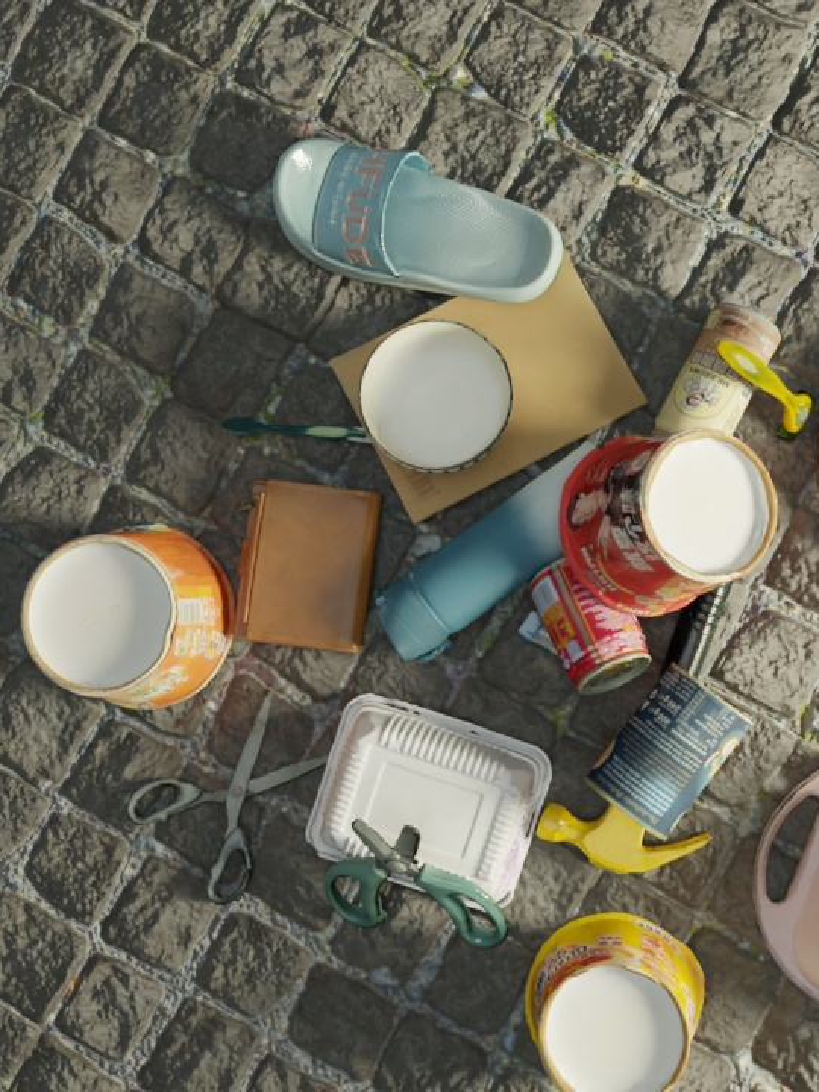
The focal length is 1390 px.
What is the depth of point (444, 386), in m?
1.039
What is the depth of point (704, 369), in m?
1.055
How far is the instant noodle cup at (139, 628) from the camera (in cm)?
108.0
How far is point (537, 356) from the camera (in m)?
1.106
